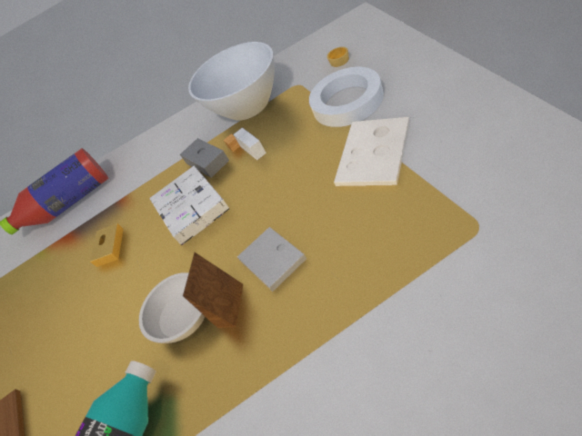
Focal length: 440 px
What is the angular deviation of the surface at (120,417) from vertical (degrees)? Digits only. 44
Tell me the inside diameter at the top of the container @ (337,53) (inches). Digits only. 1.3
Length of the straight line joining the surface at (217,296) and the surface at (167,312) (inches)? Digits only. 3.6
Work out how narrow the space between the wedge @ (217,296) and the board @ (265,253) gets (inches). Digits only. 0.7
